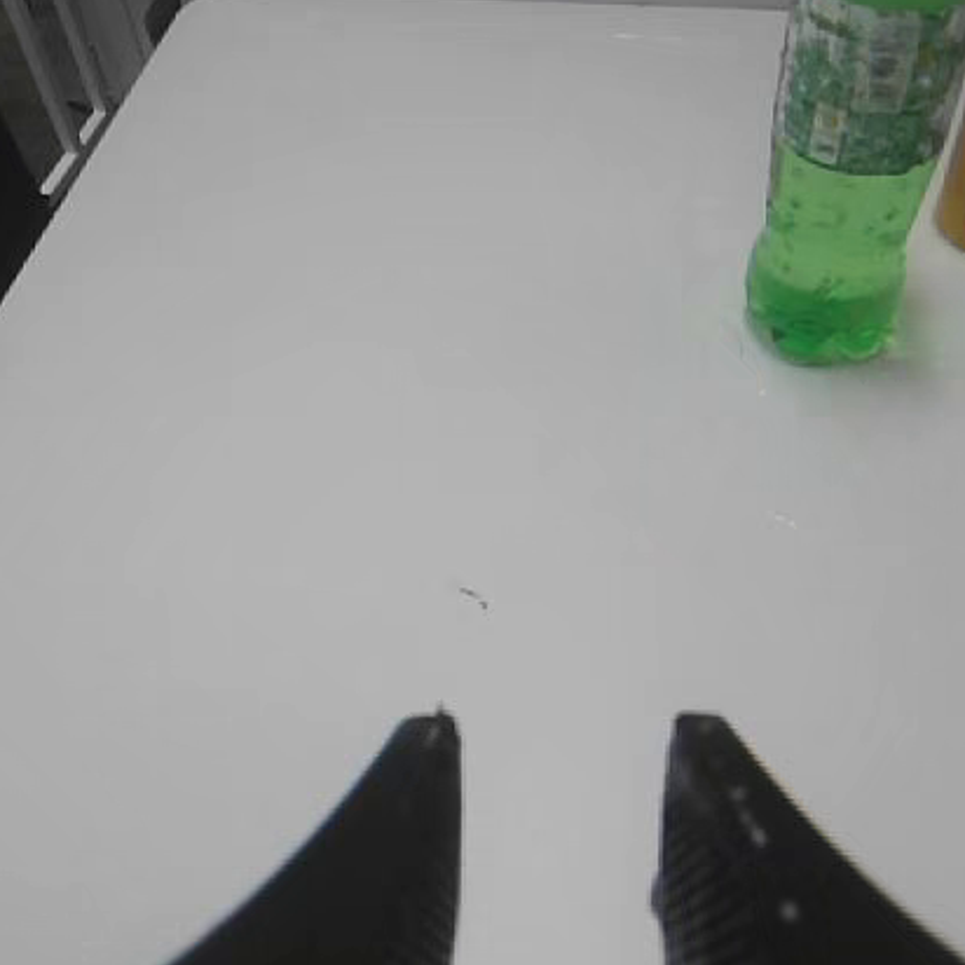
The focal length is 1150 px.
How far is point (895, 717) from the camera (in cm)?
37.0
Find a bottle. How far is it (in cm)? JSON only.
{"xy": [877, 36], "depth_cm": 35.4}
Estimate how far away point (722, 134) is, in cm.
57.1
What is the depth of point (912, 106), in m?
0.369
